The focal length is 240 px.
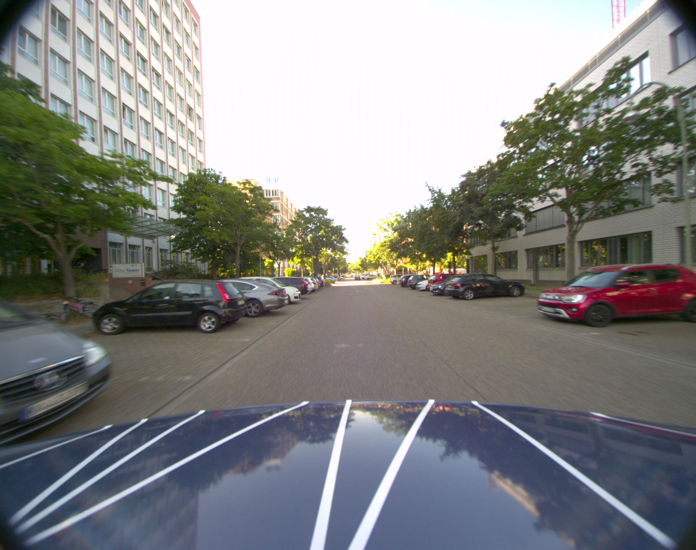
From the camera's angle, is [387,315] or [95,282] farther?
[95,282]

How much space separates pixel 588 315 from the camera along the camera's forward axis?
6.40 m

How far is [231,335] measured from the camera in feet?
22.9

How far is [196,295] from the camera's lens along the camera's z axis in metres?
6.65

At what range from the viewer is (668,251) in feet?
44.5

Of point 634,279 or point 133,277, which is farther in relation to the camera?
point 133,277

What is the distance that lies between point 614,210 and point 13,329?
22089mm

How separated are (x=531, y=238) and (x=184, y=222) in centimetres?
3271

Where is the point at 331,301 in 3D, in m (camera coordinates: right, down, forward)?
(-1.16, 1.55, 16.10)

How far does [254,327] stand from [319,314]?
3145mm

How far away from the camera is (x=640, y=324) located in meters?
6.96

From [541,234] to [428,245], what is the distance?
998 centimetres

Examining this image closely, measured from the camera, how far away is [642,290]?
6360mm

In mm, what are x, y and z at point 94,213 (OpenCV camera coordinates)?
(-9527, -2390, 9120)

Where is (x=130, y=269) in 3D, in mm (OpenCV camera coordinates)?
(-15537, -587, 17327)

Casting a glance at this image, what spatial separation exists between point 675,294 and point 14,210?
703 inches

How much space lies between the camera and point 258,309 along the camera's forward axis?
9114mm

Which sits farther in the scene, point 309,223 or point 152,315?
point 309,223

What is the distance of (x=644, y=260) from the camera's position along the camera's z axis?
14943 mm

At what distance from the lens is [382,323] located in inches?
325

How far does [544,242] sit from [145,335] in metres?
28.4

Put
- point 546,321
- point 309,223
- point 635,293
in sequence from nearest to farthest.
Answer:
point 635,293
point 546,321
point 309,223

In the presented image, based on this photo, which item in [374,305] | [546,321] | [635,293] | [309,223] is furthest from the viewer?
[309,223]
